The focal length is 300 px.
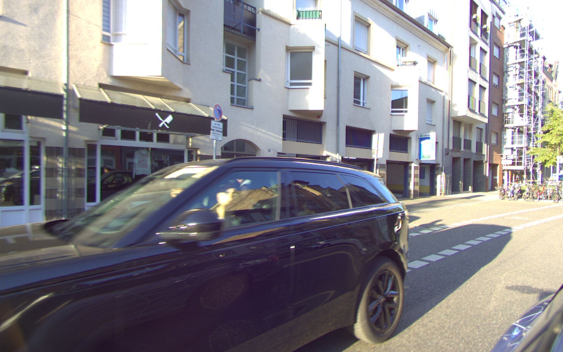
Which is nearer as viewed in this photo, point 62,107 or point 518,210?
point 62,107

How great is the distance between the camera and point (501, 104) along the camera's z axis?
30.2m

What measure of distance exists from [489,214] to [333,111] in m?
7.54

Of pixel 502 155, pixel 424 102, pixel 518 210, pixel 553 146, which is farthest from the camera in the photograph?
pixel 502 155

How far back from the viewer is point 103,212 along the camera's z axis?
2.63 m

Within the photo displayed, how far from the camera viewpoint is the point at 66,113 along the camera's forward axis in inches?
294

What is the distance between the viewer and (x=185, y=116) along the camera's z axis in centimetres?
823

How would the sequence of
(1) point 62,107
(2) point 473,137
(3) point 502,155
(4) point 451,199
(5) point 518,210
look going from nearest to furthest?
(1) point 62,107 → (5) point 518,210 → (4) point 451,199 → (2) point 473,137 → (3) point 502,155

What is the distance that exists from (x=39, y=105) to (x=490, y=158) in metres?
32.8

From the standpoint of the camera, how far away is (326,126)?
13879 mm

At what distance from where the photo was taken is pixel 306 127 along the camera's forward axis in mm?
15729

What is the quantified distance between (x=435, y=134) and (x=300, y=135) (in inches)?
347

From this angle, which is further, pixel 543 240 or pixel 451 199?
pixel 451 199

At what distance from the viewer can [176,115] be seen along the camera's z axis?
8.05 metres

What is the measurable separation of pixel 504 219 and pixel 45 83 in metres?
14.5

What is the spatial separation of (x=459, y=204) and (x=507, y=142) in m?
20.4

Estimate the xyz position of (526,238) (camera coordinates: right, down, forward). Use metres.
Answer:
(5.99, 1.48, 7.41)

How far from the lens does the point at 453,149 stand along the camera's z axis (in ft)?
75.2

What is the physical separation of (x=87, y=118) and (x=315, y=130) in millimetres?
10423

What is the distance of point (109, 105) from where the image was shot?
705 centimetres

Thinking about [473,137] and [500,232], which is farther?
[473,137]

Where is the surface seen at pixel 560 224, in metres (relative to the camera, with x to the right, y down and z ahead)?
(8.66, 1.46, 9.41)

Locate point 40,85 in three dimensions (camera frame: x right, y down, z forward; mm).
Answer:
(-5798, -2098, 7202)
